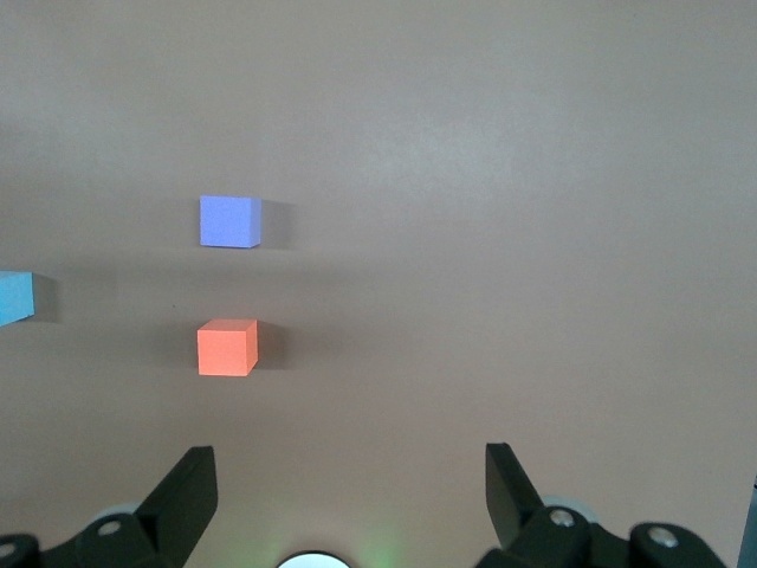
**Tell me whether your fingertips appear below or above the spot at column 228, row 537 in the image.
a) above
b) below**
a) above

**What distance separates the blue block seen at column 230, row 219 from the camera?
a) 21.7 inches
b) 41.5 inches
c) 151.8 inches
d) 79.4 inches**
a) 21.7 inches

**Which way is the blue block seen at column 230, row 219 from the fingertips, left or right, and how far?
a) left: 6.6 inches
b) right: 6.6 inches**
a) left: 6.6 inches

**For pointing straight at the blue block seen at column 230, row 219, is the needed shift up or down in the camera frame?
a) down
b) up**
b) up

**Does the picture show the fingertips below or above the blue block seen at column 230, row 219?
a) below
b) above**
a) below

